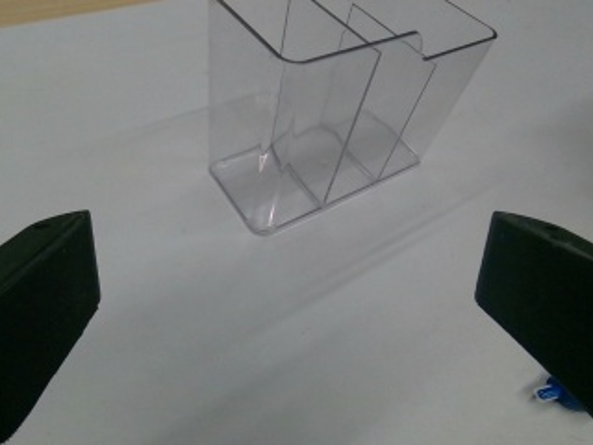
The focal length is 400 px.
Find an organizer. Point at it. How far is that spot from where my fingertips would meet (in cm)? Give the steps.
Where the fingertips would meet: pixel (297, 245), depth ≈ 11.2 cm
Organizer: pixel (341, 75), depth ≈ 14.6 cm
Forward = object depth - fingertip depth = 14.6 - 11.2 = 3.4 cm
Right of the fingertips ≈ 1.9 cm
Down from the fingertips ≈ -6.0 cm
Distance = √(forward² + right² + down²) = √(3.4² + 1.9² + (-6.0)²) = 7.2 cm
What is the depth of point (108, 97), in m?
0.264
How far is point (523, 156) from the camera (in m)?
0.274
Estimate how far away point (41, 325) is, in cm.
7.0
